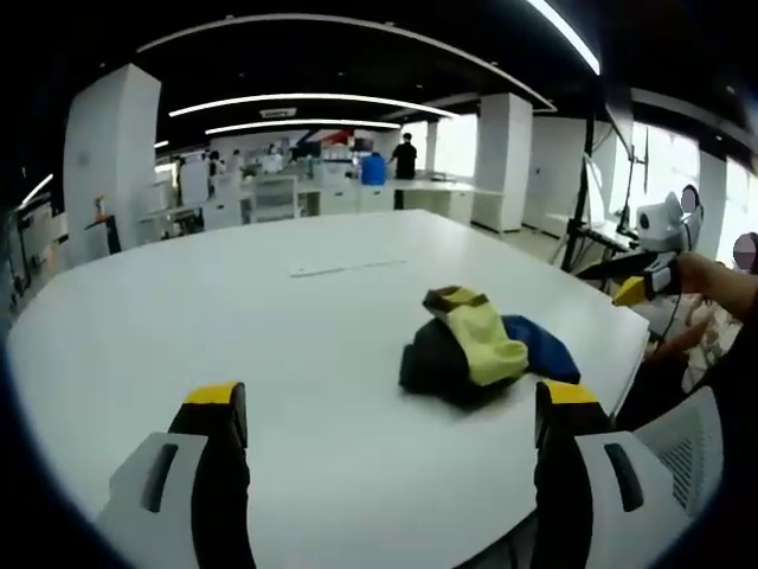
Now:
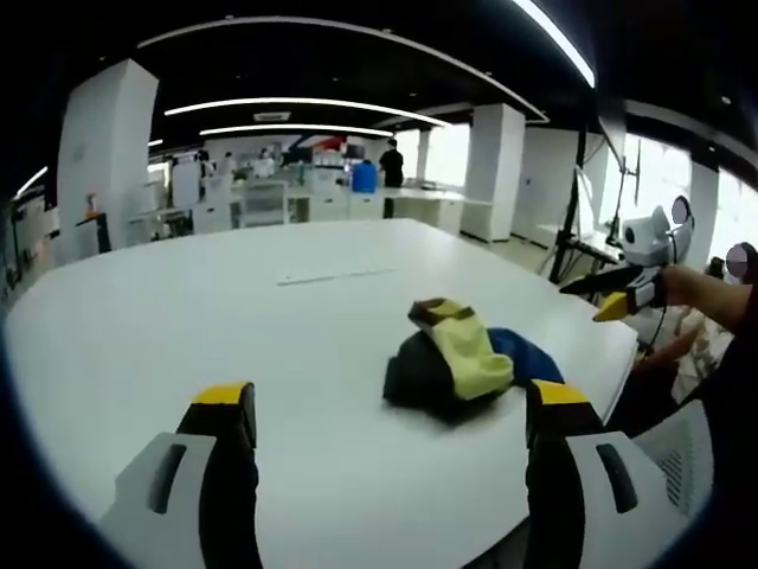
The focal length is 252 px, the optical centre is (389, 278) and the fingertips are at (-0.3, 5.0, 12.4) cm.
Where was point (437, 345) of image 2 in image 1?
[453, 332]
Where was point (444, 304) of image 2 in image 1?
[458, 291]
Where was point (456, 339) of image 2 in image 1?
[471, 326]
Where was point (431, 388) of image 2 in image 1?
[446, 374]
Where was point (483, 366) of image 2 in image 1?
[498, 353]
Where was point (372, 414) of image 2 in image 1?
[386, 402]
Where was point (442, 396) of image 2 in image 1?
[457, 382]
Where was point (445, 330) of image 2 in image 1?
[460, 317]
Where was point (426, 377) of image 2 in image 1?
[442, 363]
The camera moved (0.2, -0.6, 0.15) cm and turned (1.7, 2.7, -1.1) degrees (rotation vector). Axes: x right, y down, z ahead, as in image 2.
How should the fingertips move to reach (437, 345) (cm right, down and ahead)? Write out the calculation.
Match in image 1: (453, 332)
Lens distortion: small
Corrected for the turn = (453, 332) rotated by (-1.7, -2.7, 1.1) degrees = (440, 340)
Disparity in y = 340 − 345 = -5 px, too small to triangulate
Depth ≈ 30.4 cm
Right of the camera ≈ 6.1 cm
Down from the camera ≈ 8.4 cm
Offset = (right, down, depth) − fingertips = (6.1, 8.4, 30.4) − (-0.3, 5.0, 12.4) = (6.4, 3.4, 18.0) cm
Between the fingers? no
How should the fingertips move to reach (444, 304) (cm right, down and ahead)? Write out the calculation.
Match in image 1: (458, 291)
Lens distortion: small
Corrected for the turn = (458, 291) rotated by (-1.7, -2.7, 1.1) degrees = (445, 300)
Disparity in y = 300 − 304 = -4 px, too small to triangulate
Depth ≈ 37.9 cm
Right of the camera ≈ 8.5 cm
Down from the camera ≈ 3.9 cm
Offset = (right, down, depth) − fingertips = (8.5, 3.9, 37.9) − (-0.3, 5.0, 12.4) = (8.8, -1.1, 25.5) cm
Between the fingers? no
